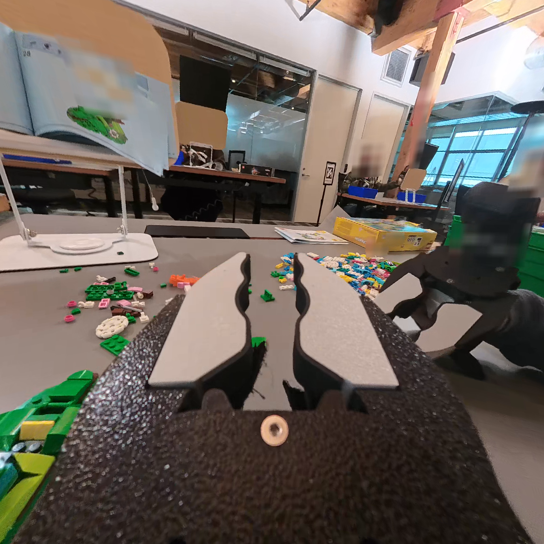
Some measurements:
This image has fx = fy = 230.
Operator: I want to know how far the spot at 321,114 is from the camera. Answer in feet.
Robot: 13.1 feet
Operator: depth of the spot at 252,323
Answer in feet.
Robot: 0.9 feet
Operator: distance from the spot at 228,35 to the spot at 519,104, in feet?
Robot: 11.8 feet
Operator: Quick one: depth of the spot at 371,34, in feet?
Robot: 11.9 feet
